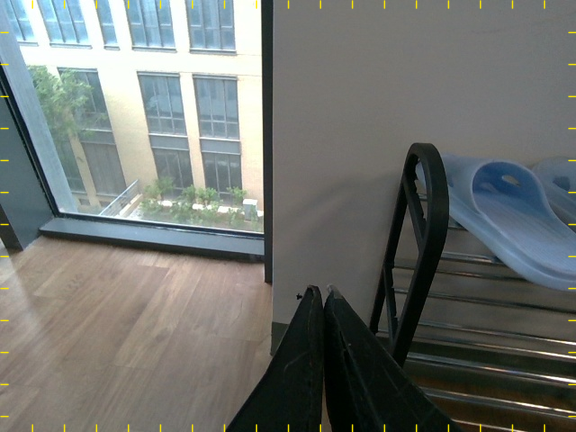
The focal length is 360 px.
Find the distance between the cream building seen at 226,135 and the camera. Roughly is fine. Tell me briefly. About 102cm from the camera.
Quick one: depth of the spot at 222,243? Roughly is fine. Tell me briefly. Close to 113cm.
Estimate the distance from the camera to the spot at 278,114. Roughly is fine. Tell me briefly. Roughly 49cm from the viewpoint.
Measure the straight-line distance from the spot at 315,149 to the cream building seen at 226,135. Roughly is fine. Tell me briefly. Estimated: 56cm.
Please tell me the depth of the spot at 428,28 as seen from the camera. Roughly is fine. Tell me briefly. 42cm or so.
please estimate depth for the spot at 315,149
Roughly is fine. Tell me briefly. Approximately 52cm.
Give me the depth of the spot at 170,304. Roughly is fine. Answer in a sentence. The spot at 170,304 sits about 94cm away.
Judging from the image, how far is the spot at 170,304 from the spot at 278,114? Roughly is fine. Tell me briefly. approx 65cm
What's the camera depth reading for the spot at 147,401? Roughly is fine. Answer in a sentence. It's about 72cm away.
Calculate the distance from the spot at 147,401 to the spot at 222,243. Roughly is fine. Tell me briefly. approx 51cm
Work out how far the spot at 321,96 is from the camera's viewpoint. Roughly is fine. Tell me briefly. Approximately 47cm.
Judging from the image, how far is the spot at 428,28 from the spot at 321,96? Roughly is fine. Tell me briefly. About 15cm apart.
